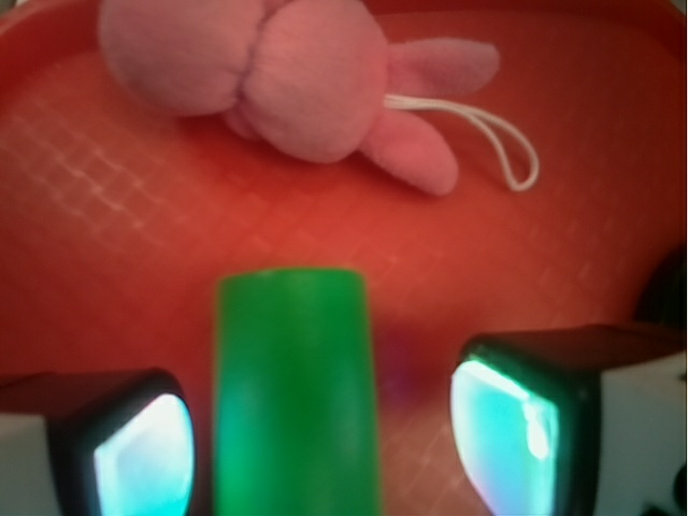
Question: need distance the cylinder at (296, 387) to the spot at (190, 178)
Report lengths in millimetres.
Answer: 60

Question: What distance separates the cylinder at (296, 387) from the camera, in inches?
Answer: 2.2

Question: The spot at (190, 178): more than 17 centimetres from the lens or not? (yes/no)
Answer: no

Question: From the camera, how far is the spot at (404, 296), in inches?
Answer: 3.3

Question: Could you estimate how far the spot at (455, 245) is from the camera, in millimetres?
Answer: 88

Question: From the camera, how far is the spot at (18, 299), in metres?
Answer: 0.080

